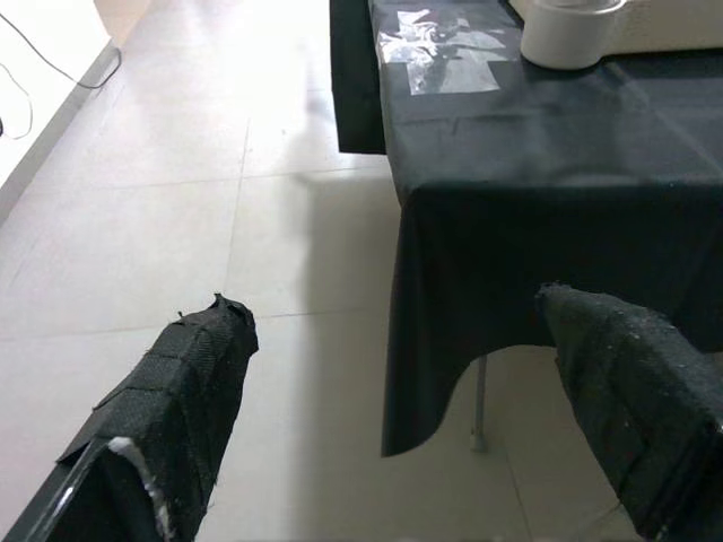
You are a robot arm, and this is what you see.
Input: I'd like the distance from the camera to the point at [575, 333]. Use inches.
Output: Maybe 3.5 inches.
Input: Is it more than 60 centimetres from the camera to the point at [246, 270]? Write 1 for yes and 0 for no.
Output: 1
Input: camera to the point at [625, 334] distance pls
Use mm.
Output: Maybe 75 millimetres.
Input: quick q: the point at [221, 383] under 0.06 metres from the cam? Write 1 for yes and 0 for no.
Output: 0
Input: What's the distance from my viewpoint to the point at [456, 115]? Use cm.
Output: Approximately 36.9 centimetres.
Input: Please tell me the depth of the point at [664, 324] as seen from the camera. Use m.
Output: Close to 0.076 metres.
